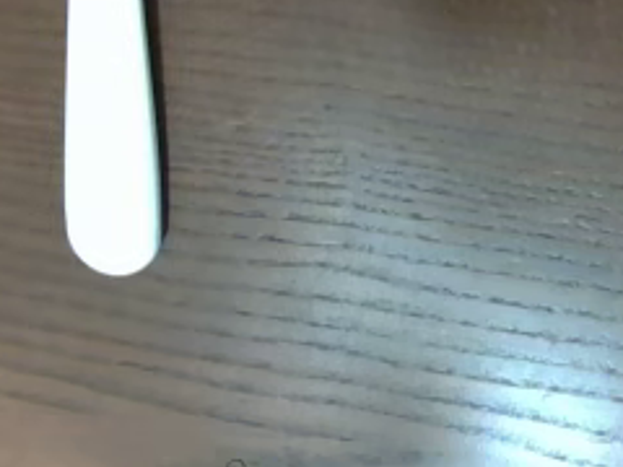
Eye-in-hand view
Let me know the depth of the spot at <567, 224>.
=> 19.0 cm or so.
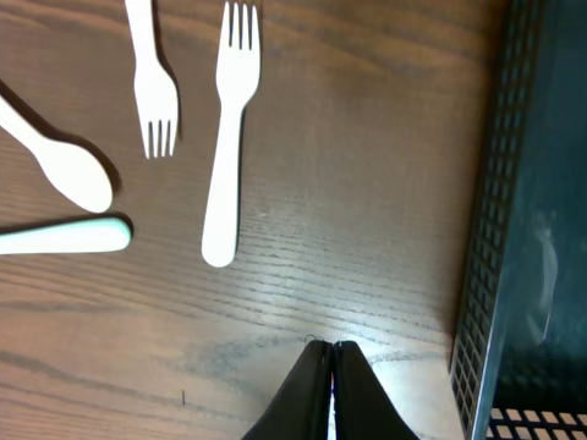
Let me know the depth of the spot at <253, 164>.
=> 25.9 cm or so.
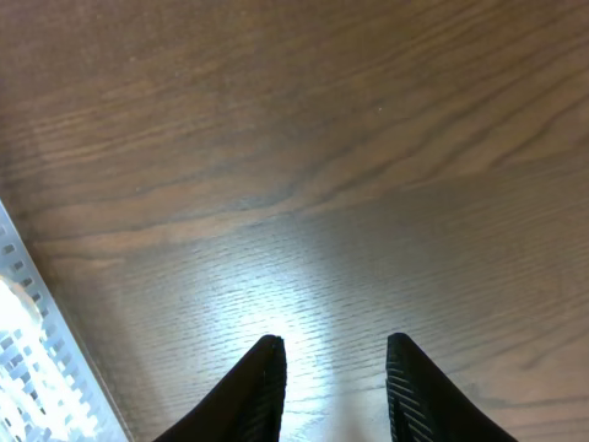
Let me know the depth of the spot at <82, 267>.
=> 32.3 cm or so.
